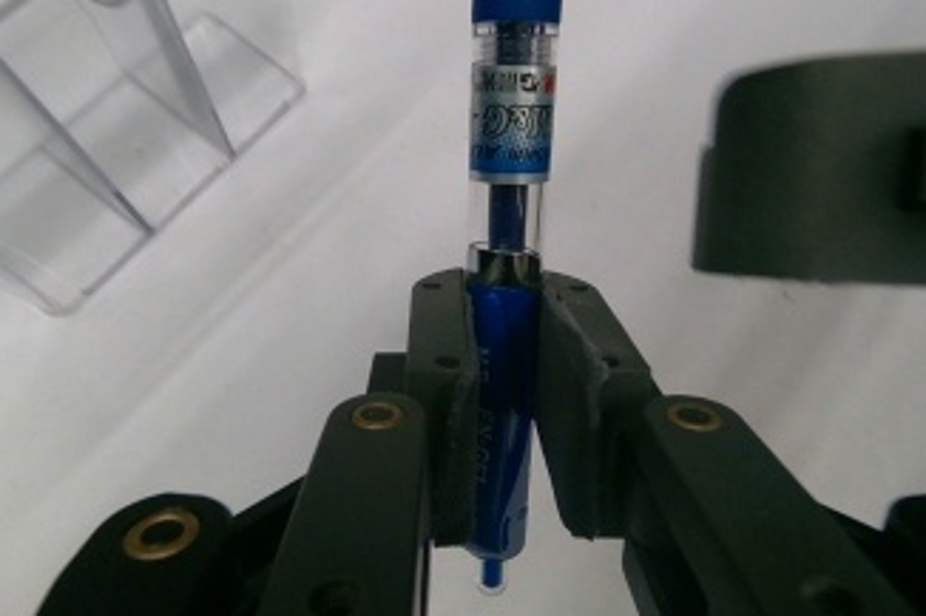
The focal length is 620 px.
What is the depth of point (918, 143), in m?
0.060
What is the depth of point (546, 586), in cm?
20.1
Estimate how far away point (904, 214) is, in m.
0.063
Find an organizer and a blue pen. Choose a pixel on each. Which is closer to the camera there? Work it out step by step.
Organizer: pixel (61, 114), depth: about 15.3 cm
Blue pen: pixel (504, 32), depth: about 9.4 cm
Compare the depths: 9.4 < 15.3
Closer: blue pen
